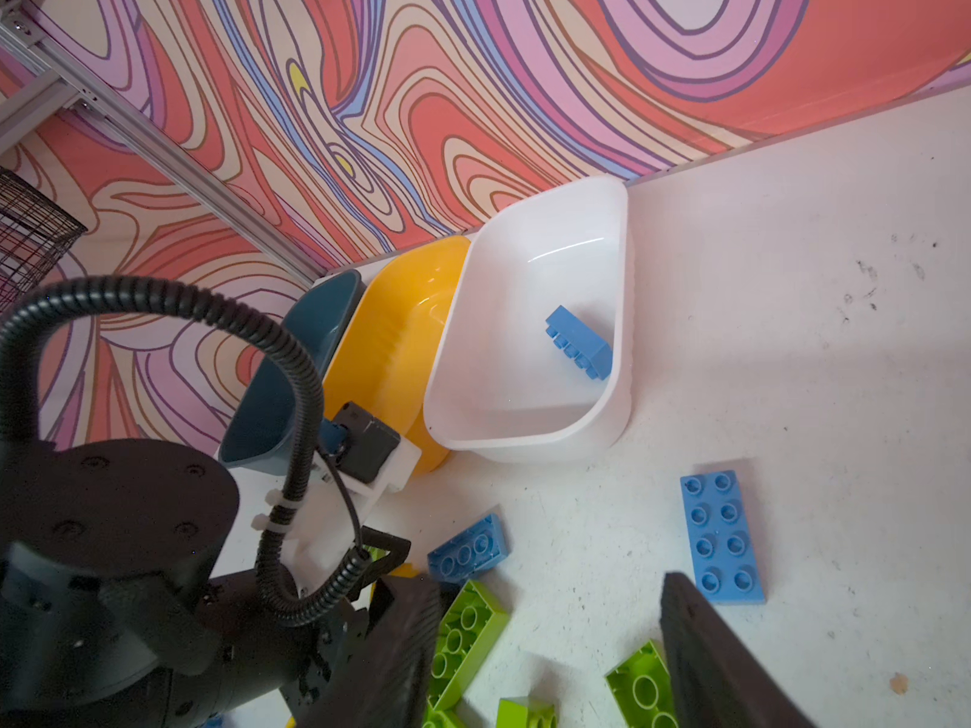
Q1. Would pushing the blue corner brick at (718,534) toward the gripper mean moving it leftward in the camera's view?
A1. yes

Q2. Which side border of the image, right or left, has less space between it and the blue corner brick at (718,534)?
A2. right

